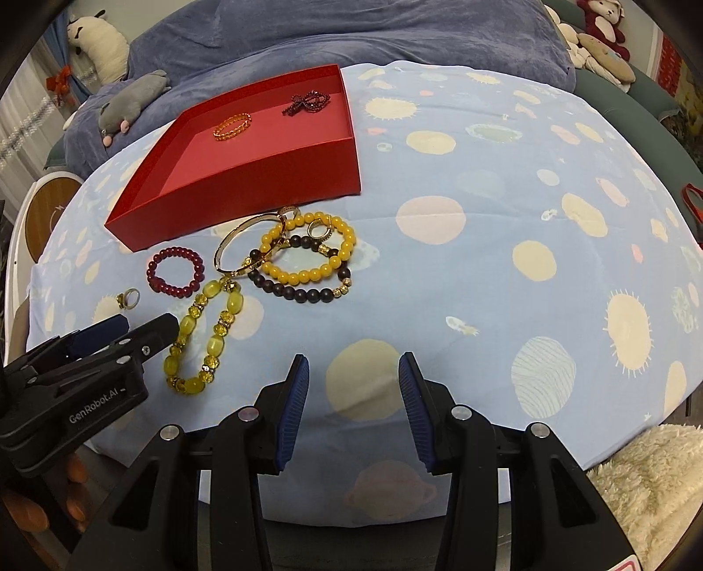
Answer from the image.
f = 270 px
(1) Of the two, the point at <558, 211> and the point at <242, 75>, which is closest to the camera?
A) the point at <558, 211>
B) the point at <242, 75>
Solution: A)
(2) Estimate the distance that separates the point at <347, 406> and the red tray at <245, 183>.
A) 16.1 cm
B) 32.6 cm
Solution: A)
(3) Tell me the distance from the viewpoint to the red tray at <245, 183>.
A) 71.1 cm
B) 17.3 cm
C) 44.4 cm
D) 27.7 cm
Solution: B)
(4) The point at <507, 304> — depth?
A) 8.4 cm
B) 14.5 cm
C) 25.1 cm
D) 43.2 cm
Solution: B)
